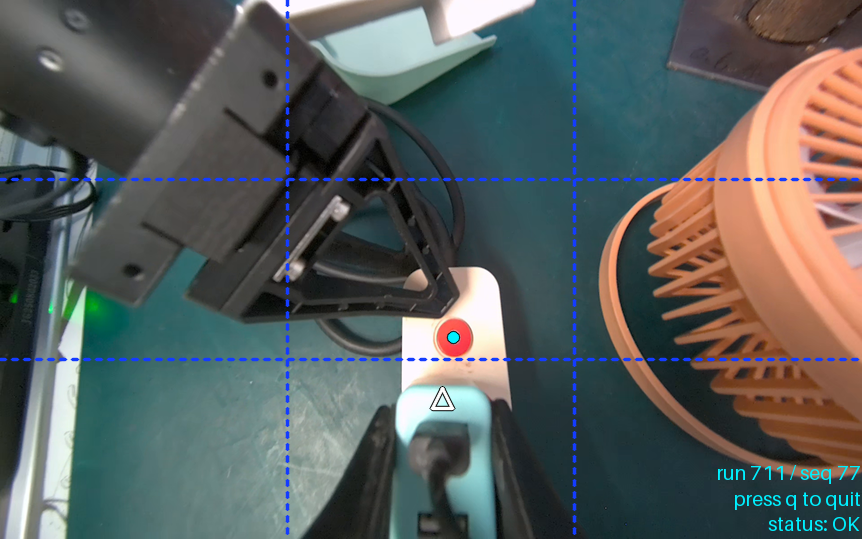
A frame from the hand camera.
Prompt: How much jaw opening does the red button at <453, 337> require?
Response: 1.7 centimeters

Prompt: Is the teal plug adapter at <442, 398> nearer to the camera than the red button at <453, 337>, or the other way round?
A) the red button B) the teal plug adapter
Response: B

